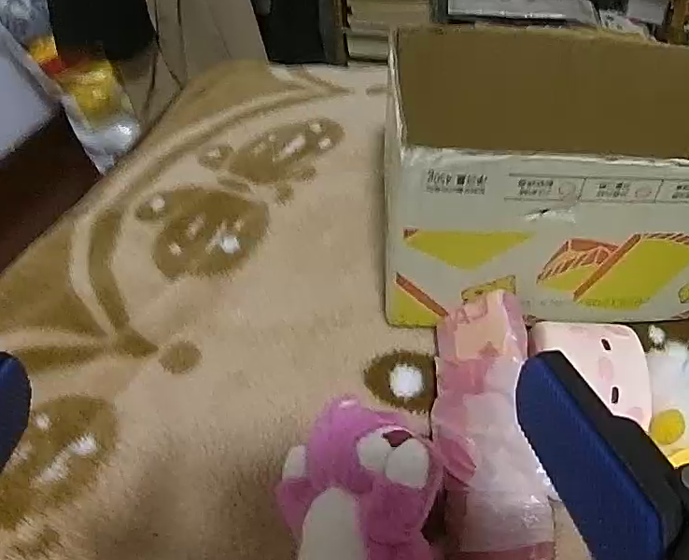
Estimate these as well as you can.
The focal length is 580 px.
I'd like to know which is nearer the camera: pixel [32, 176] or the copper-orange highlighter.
Copper-orange highlighter not found

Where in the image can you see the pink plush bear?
[358, 542]

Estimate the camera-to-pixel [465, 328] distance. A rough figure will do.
273 mm

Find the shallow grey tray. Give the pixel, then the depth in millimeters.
Can't see any shallow grey tray

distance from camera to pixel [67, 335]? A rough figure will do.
318 mm

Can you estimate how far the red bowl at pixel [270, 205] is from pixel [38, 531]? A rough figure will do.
Not in this picture

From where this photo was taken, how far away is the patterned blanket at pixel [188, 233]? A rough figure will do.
379 mm

